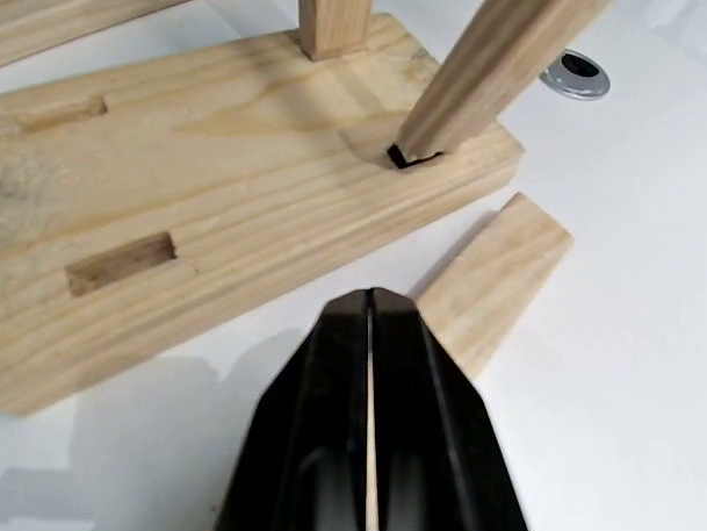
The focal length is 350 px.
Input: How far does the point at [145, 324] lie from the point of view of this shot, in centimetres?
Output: 12.1 centimetres
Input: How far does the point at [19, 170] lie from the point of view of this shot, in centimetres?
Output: 14.0 centimetres
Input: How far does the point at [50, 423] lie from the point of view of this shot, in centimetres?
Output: 12.1 centimetres
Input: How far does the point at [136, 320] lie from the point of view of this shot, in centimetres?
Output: 11.9 centimetres
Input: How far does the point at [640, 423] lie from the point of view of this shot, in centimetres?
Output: 14.2 centimetres
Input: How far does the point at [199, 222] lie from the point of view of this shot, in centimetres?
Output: 14.0 centimetres
